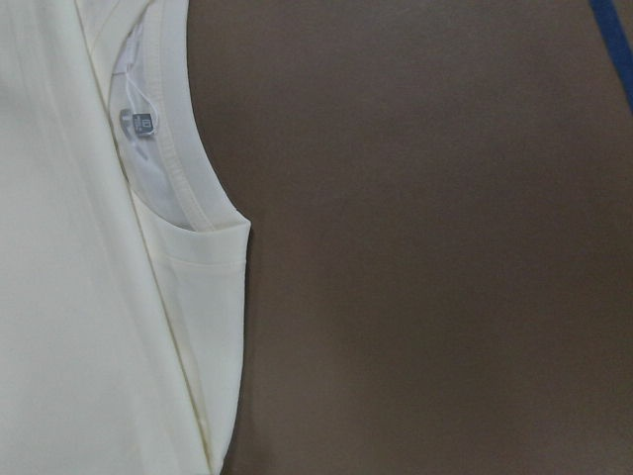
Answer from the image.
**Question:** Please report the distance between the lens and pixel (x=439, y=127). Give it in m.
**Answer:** Roughly 0.249 m.

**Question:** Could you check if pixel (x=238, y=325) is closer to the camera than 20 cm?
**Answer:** no

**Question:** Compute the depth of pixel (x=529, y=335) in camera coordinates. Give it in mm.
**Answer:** Pixel (x=529, y=335) sits about 235 mm away.

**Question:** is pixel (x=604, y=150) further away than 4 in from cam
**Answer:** yes

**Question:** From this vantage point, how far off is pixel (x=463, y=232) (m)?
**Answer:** 0.244 m, roughly.

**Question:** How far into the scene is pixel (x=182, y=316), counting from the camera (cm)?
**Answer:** It's 28.1 cm away.

